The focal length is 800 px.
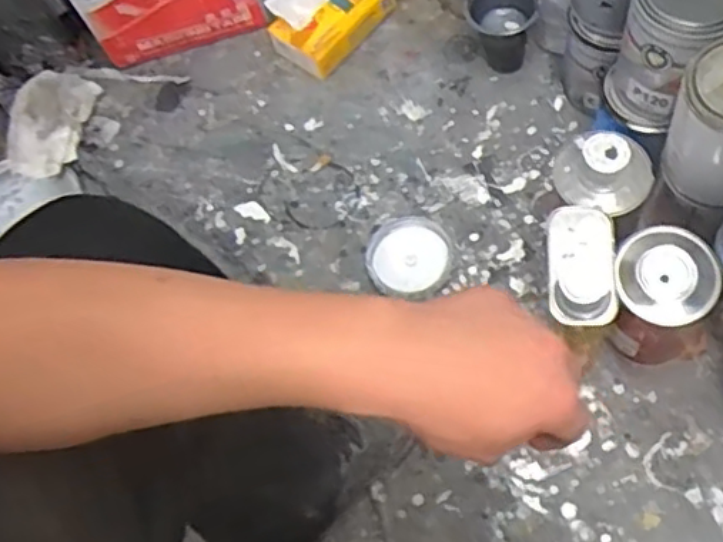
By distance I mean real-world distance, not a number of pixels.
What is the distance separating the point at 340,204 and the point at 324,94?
0.180 meters

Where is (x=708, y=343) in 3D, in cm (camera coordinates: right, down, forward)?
(37.5, 7.9, 83.7)

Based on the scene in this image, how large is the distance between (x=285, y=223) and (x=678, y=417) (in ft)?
1.702

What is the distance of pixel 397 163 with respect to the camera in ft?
3.383

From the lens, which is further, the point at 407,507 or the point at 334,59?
the point at 334,59

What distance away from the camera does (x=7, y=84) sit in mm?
1176

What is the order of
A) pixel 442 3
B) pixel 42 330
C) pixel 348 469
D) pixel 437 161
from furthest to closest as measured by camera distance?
pixel 442 3
pixel 437 161
pixel 348 469
pixel 42 330

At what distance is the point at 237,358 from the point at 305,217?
2.163ft

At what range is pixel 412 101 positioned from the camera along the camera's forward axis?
106.1 centimetres

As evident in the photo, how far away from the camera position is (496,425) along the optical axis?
386 mm

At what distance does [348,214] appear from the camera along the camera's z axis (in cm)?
100.9

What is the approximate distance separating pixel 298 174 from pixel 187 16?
0.922 feet

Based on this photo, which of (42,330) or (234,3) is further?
(234,3)

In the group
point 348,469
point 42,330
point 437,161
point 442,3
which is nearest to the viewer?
point 42,330

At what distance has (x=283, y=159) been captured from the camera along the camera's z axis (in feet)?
3.495

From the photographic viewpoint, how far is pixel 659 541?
787 millimetres

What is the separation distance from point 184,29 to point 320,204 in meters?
0.335

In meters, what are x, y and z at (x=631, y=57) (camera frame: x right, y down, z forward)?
(0.276, -0.219, 0.785)

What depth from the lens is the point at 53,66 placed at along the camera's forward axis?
1.164 metres

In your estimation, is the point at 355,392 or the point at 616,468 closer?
the point at 355,392

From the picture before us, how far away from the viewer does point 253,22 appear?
3.753 feet

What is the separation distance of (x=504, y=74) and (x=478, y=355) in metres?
0.757

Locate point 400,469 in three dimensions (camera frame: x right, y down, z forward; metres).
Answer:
(0.042, 0.208, 0.859)
